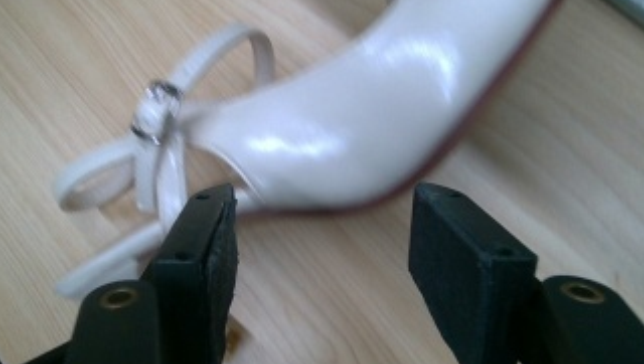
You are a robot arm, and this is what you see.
- What distance is there between the pale shoe at (347, 125) and the strap at (166, 133), in centimeters? Use a full sentence.
- Measured in 3D, the distance from the pale shoe at (347, 125) to the strap at (166, 133) is 5.5cm.
- What distance is there between the surface at (431, 177) and the surface at (465, 155), in centimeters? Use a full sentence.
- Measured in 3D, the distance from the surface at (431, 177) to the surface at (465, 155) is 1.7cm.
- What distance is there between the surface at (246, 292) and the surface at (439, 23), in centimeters? Use a full sentence.
- Measured in 3D, the distance from the surface at (246, 292) to the surface at (439, 23) is 13.0cm.
- What distance is there between the surface at (264, 234) and the surface at (622, 95), in centimeters? Use a full sentence.
- Measured in 3D, the distance from the surface at (264, 234) to the surface at (622, 95) is 16.1cm.
- What distance separates the strap at (166, 133) from the camera, in centimeters? Use a full sentence.
- The distance from the camera to the strap at (166, 133) is 13.1cm.
- nearer the camera? the surface at (431, 177) or the surface at (439, 23)
Use a full sentence.
- Measured from the camera, the closer of the surface at (431, 177) and the surface at (439, 23) is the surface at (439, 23).
- The pale shoe at (347, 125) and the surface at (465, 155): which is further from the camera? Use a full sentence.
- In terms of distance to the camera, between the pale shoe at (347, 125) and the surface at (465, 155) the larger belongs to the surface at (465, 155).
- For this image, determine the depth of the surface at (622, 95). In centimeters, please. Use a full sentence.
- The camera's distance to the surface at (622, 95) comes out to 19.0cm.
